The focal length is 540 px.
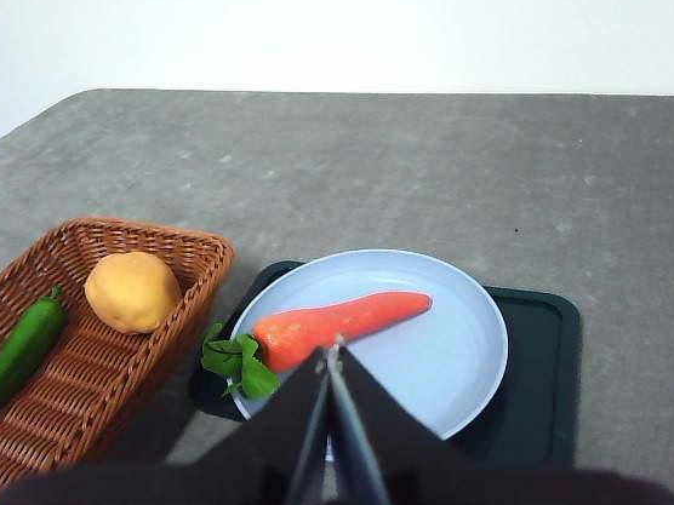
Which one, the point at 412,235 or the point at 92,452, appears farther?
the point at 412,235

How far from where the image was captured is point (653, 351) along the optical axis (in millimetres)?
382

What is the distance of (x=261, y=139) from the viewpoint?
727mm

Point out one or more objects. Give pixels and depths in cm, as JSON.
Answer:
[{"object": "long green pepper", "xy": [4, 369], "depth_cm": 41.0}, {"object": "plate", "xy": [441, 359], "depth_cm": 39.5}, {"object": "carrot", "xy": [338, 322], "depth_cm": 40.0}]

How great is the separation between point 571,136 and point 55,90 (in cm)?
89.3

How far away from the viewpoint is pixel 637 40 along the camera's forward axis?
2.064 feet

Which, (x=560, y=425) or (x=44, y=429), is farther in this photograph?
(x=44, y=429)

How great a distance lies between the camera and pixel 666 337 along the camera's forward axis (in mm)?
391

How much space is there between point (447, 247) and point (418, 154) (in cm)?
17.5

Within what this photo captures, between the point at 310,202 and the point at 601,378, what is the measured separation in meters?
0.334

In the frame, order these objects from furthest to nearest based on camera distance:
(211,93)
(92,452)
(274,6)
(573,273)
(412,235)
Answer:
(211,93)
(274,6)
(412,235)
(573,273)
(92,452)

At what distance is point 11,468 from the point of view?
37.8cm

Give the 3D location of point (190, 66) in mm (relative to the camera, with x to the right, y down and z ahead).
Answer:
(-235, -300, 880)

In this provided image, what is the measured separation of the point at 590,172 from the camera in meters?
0.557

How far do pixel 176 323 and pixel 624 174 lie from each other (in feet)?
1.463

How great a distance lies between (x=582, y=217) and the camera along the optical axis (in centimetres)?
50.5

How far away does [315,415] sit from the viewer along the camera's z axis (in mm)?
98

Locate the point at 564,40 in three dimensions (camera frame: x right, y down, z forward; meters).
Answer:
(0.270, -0.252, 0.657)
